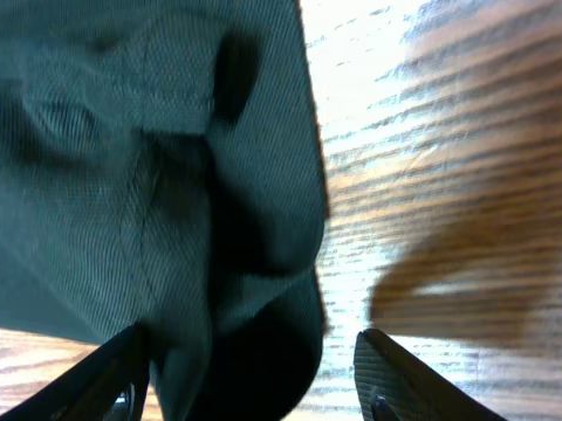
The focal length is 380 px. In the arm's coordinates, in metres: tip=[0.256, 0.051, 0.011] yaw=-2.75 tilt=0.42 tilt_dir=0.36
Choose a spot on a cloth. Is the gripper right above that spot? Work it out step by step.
Cloth: at (102, 183)
Spot straight below the gripper: (272, 312)
Gap right in the picture ≈ -0.042 m
Gap up in the picture ≈ 0.037 m
Picture right, in the arm's axes = (cos(yaw), sin(yaw)) = (cos(-2.75), sin(-2.75)) = (-0.924, -0.382)
Picture up, in the arm's axes = (-sin(yaw), cos(yaw)) = (0.382, -0.924)
Move = gap right * picture right + gap up * picture up = -0.042 * (-0.924, -0.382) + 0.037 * (0.382, -0.924) = (0.053, -0.018) m
Target = tip + move = (0.256, 0.051) + (0.053, -0.018) = (0.309, 0.033) m
Length of the move = sqrt(0.053^2 + (-0.018)^2) = 0.056 m
Lined up (within 0.02 m)? 0.056 >= 0.02, so no
